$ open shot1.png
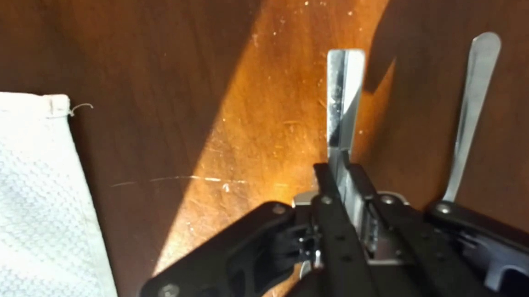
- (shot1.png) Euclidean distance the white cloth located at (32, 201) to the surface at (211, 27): 14.1cm.
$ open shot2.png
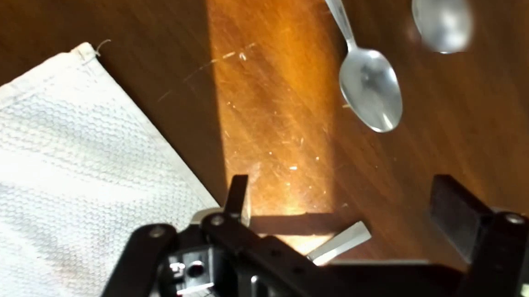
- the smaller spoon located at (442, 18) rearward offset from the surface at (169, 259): 8.6cm.
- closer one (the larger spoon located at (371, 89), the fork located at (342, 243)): The larger spoon.
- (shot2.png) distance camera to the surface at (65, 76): 21.6cm.
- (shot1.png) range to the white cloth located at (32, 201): 19.6cm.
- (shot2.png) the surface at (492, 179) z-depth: 24.2cm.
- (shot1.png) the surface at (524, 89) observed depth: 16.1cm.
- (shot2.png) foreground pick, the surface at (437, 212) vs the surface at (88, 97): The surface at (437, 212).
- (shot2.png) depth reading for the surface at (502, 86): 21.6cm.
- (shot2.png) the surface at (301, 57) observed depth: 21.3cm.
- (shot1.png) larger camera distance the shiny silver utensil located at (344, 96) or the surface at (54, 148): The surface at (54, 148).
